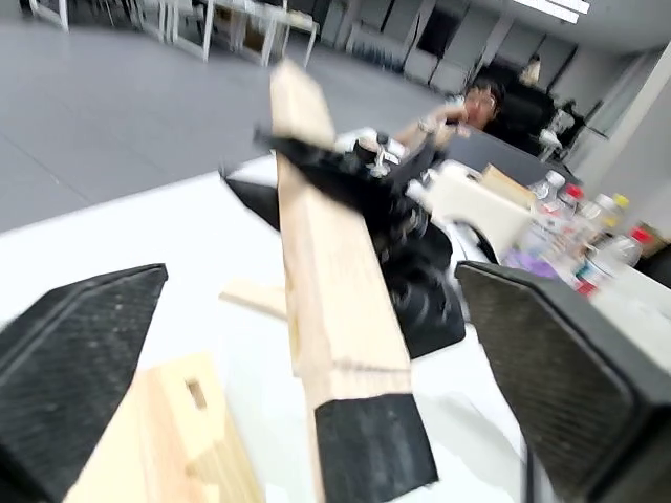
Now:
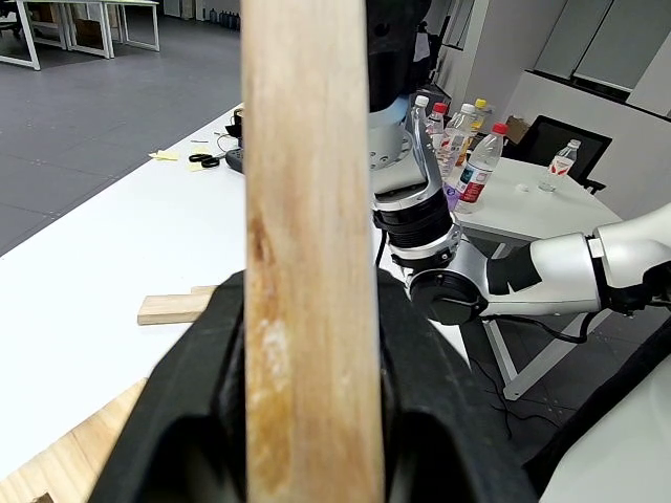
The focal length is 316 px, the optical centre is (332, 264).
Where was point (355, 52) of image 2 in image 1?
moved
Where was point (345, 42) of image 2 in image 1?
moved
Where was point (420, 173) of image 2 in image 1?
moved
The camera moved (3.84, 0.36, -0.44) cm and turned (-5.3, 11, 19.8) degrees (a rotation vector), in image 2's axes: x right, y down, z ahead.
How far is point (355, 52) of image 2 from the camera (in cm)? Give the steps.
Same point in image 1: it moved, so can't triangulate
Depth ≈ 6.2 cm
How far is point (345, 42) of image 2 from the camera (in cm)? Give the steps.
Same point in image 1: it moved, so can't triangulate
Depth ≈ 6.2 cm
